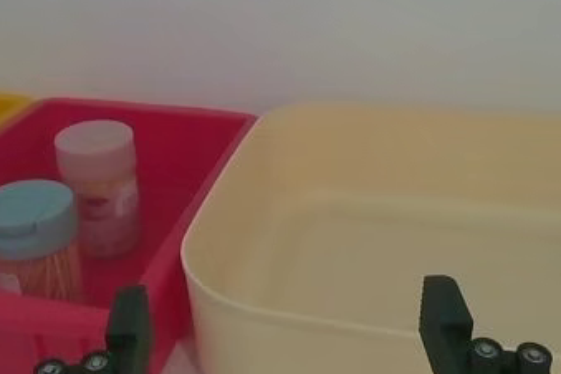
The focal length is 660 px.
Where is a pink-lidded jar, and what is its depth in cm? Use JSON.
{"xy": [95, 149], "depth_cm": 39.9}
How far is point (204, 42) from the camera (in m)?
0.534
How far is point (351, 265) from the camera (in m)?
0.437
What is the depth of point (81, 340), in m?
0.277
